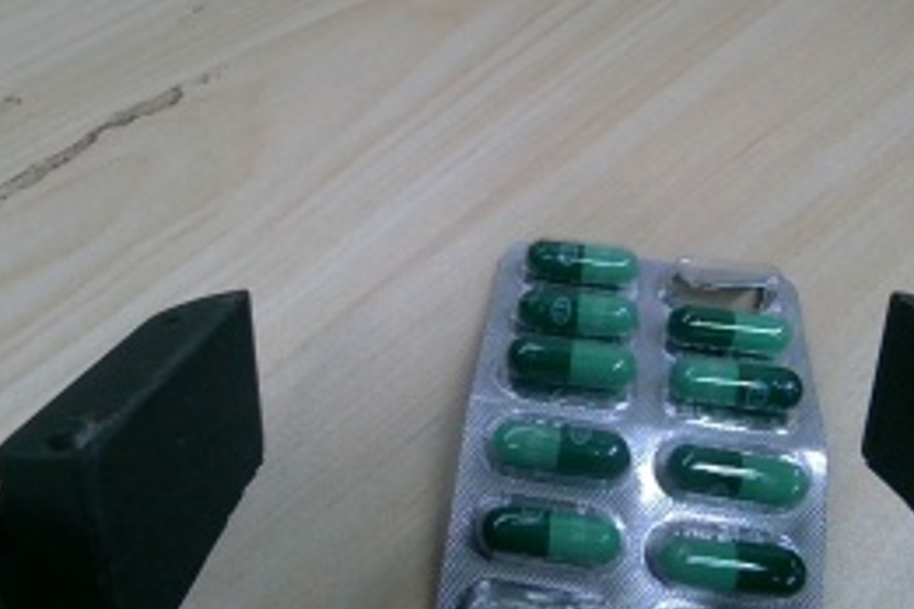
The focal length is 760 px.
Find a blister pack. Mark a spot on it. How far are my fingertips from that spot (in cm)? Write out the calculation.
Where the fingertips would meet: at (562, 330), depth ~ 11.4 cm
Blister pack: at (639, 474), depth ~ 12.6 cm
Ahead = object depth - fingertip depth = 12.6 - 11.4 = 1.2 cm
Right of the fingertips ~ 1.4 cm
Down from the fingertips ~ 2.5 cm
Distance = sqrt(ahead**2 + right**2 + down**2) = sqrt(1.2**2 + 1.4**2 + 2.5**2) = 3.1 cm
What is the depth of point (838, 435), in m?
0.136
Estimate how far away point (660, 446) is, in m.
0.127
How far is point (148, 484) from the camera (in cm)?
7.0
